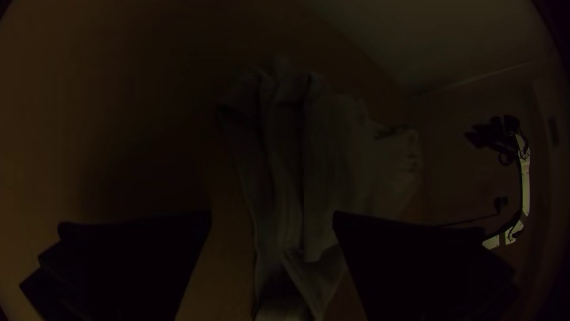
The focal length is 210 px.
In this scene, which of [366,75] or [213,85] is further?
[366,75]

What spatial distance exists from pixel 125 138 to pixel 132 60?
2.49 inches

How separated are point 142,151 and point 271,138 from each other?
83 mm

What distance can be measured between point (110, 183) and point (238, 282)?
0.348 ft

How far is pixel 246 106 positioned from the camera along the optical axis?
0.437 ft

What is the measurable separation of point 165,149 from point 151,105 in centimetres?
3.3

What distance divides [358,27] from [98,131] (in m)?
0.552

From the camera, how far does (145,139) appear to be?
0.112 metres

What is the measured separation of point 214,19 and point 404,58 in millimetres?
673

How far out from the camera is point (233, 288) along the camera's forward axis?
121 mm

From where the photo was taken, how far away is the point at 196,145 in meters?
0.133

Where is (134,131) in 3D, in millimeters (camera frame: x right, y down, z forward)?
(-87, -20, 107)

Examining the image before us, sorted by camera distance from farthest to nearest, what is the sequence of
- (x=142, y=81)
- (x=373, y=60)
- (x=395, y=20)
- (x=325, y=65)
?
(x=373, y=60)
(x=395, y=20)
(x=325, y=65)
(x=142, y=81)

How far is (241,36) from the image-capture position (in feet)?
0.613

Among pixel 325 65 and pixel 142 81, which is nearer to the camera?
pixel 142 81

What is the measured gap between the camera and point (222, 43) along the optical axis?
0.553 feet

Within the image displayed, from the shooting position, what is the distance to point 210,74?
0.153m

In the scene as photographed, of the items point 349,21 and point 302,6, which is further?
point 349,21

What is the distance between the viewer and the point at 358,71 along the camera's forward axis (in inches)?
15.39

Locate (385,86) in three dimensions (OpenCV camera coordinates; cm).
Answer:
(34.3, -23.2, 52.5)

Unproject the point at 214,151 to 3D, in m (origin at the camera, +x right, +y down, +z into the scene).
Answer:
(-0.039, -0.008, 0.138)

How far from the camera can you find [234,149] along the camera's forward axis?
13.1cm

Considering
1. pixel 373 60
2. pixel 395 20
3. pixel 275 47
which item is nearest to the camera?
pixel 275 47
